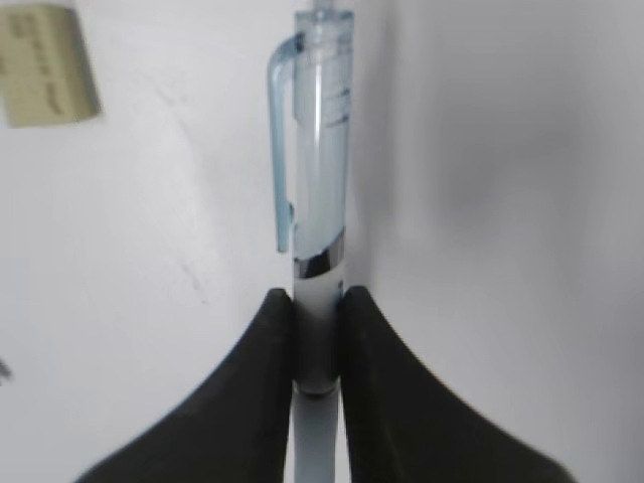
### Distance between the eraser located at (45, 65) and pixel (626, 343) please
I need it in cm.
The Euclidean distance from the eraser located at (45, 65) to pixel (626, 343) measures 21.2cm.

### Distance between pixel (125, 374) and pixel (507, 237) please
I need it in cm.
The Euclidean distance from pixel (125, 374) to pixel (507, 237) measures 14.7cm.

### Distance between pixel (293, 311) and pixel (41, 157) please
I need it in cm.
The Euclidean distance from pixel (293, 311) to pixel (41, 157) measures 10.2cm.

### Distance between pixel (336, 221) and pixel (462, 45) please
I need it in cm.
The Euclidean distance from pixel (336, 221) to pixel (462, 45) measures 7.5cm.

